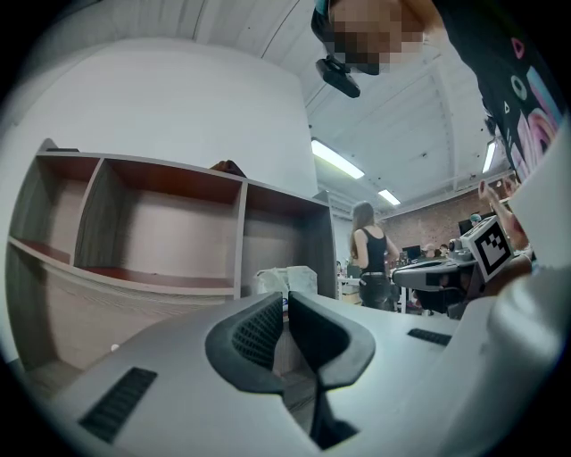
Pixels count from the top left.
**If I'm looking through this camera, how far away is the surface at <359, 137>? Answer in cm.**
Close to 214.0 cm.

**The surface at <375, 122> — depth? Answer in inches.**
Looks like 69.4 in.

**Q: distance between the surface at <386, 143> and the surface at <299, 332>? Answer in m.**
Close to 3.459 m.

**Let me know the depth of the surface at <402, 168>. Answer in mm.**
The depth is 2724 mm.

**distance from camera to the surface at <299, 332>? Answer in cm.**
Estimated at 8.1 cm.

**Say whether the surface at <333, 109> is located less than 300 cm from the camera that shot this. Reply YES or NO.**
YES

